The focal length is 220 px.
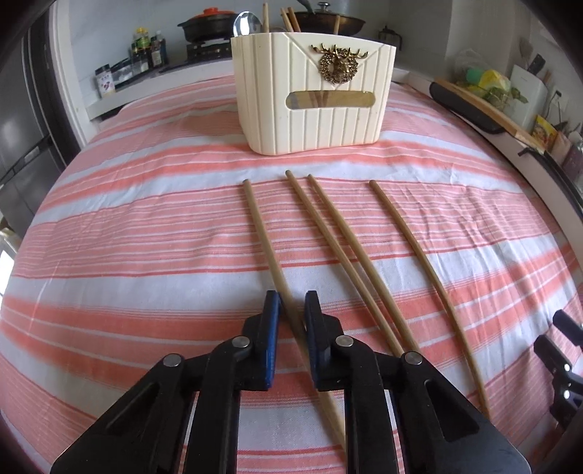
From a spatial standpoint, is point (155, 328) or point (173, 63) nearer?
point (155, 328)

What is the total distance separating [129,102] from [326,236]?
2.297ft

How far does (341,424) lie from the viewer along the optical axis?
0.268 feet

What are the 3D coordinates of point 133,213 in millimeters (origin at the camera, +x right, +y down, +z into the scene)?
(-142, -25, 168)

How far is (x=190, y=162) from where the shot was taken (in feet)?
0.690

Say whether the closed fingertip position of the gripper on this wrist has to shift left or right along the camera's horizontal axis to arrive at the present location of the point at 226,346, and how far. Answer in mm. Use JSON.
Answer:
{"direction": "left", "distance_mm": 23}

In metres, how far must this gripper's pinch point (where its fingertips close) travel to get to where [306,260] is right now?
0.027

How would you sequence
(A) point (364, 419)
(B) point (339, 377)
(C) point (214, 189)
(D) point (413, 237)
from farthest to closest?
(C) point (214, 189), (D) point (413, 237), (B) point (339, 377), (A) point (364, 419)

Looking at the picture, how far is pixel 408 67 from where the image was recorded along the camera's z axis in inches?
22.73

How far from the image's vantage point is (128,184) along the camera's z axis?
0.194 meters

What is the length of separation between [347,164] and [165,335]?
0.210 m

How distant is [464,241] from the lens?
15.4cm

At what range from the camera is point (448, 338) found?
10.8cm

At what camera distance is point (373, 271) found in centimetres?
13.2

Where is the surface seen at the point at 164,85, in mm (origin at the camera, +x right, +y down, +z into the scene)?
(-346, -430, 438)

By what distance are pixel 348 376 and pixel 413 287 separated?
0.092 m

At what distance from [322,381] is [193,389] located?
4.7cm

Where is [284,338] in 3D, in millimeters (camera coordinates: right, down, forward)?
(-3, 52, 113)

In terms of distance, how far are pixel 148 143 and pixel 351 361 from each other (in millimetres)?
334

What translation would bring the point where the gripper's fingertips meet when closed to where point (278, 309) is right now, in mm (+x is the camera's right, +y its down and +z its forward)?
(-6, -1, -21)

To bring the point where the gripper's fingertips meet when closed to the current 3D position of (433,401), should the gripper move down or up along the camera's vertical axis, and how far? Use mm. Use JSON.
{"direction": "down", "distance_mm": 19}

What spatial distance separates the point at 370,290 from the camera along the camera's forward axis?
5.08 inches

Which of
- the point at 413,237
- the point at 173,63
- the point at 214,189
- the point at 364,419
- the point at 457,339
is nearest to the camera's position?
the point at 364,419

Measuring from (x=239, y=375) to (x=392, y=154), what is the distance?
0.841 feet

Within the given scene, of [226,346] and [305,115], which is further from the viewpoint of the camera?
[305,115]

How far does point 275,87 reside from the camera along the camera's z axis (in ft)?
0.524

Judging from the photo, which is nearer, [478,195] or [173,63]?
[478,195]
